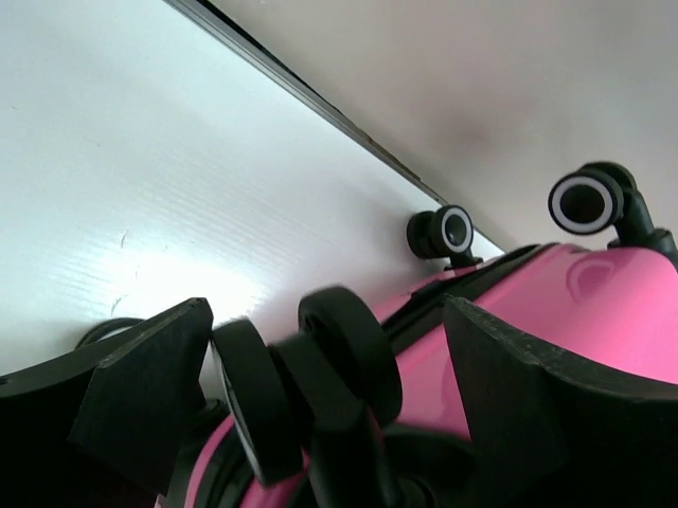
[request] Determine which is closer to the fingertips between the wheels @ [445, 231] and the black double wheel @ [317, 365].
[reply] Closer one's the black double wheel.
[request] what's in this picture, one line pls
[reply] A close-up of a pink wheeled case, likely a suitcase, with a dark gripper's fingers around one of its black wheels, against pale surfaces.
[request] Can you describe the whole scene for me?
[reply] A glossy pink case with black trim and black caster wheels, which looks like a suitcase, takes up the lower right of the view. Two dark gripper fingers reach in from the bottom corners, on either side of a black double wheel in the foreground. Behind are a shiny white surface and a plain pale surface, separated by a diagonal grey strip.
